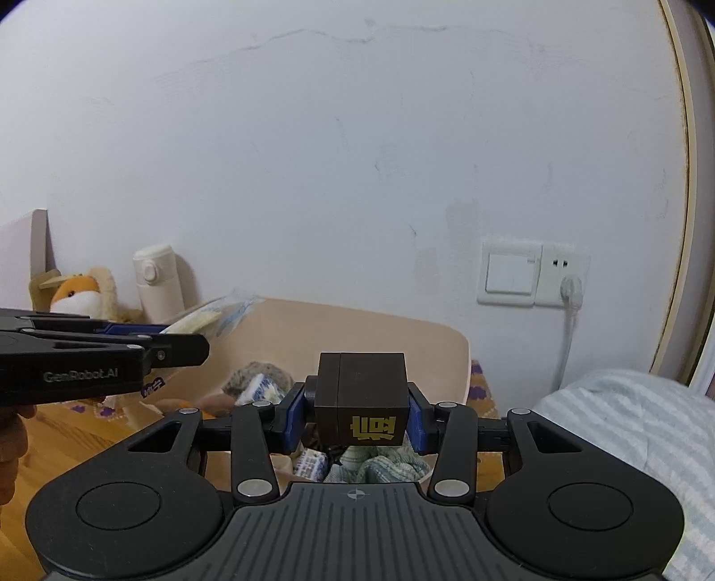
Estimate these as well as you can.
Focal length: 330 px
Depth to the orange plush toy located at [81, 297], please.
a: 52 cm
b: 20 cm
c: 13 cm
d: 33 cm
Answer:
d: 33 cm
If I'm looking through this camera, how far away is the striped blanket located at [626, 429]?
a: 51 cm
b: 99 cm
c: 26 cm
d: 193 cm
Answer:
c: 26 cm
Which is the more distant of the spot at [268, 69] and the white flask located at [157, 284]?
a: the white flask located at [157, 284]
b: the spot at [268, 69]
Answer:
a: the white flask located at [157, 284]
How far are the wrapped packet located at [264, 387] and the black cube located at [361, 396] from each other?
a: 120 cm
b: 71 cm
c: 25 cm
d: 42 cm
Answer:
c: 25 cm
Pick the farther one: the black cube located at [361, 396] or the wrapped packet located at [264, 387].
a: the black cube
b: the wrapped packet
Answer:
b: the wrapped packet
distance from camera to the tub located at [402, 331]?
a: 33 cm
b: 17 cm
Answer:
a: 33 cm
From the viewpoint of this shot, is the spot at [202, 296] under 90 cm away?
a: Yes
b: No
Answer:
a: Yes
